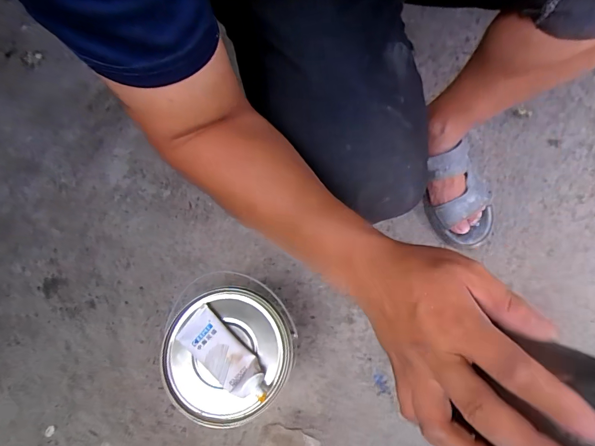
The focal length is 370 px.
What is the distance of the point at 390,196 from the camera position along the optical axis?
373mm

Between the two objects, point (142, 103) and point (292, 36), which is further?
point (292, 36)

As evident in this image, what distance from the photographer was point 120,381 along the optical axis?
610 mm

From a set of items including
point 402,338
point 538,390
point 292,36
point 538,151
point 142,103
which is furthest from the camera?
point 538,151

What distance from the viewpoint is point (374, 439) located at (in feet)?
1.808

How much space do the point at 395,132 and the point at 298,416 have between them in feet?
1.461

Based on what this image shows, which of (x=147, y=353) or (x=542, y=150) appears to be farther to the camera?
(x=542, y=150)

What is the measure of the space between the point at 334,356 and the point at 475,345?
42.1 cm

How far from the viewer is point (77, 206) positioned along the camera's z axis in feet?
2.359

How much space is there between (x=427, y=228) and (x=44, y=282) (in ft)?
2.306

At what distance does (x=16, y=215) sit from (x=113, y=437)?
473mm

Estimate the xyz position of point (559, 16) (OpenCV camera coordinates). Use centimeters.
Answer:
(25.3, -19.9, 35.7)

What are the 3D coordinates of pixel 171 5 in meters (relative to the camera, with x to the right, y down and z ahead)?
(-0.082, -0.142, 0.242)

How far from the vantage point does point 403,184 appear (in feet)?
1.204

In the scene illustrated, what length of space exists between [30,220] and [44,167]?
110 mm

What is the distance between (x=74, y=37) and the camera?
9.56 inches

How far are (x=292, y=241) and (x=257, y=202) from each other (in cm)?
4.4

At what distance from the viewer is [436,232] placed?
2.186 feet

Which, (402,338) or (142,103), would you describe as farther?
(142,103)

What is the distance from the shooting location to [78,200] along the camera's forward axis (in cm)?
72.9

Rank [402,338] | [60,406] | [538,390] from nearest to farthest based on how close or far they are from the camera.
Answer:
[538,390]
[402,338]
[60,406]

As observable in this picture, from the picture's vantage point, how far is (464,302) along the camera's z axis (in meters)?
0.220

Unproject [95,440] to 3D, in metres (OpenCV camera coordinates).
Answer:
(-0.310, 0.334, 0.568)
